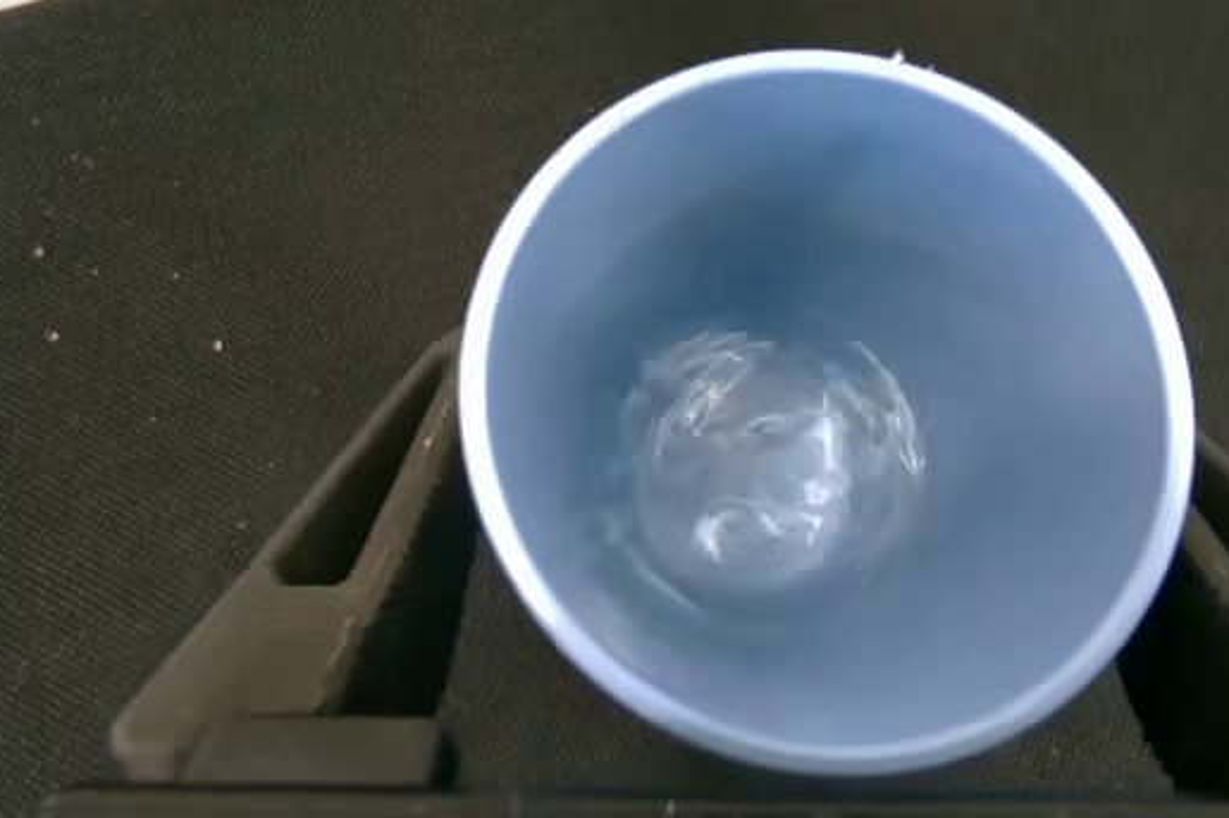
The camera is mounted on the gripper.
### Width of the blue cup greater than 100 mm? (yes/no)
no

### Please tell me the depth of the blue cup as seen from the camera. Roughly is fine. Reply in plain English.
From the viewpoint of this photo, the blue cup is 135 mm away.

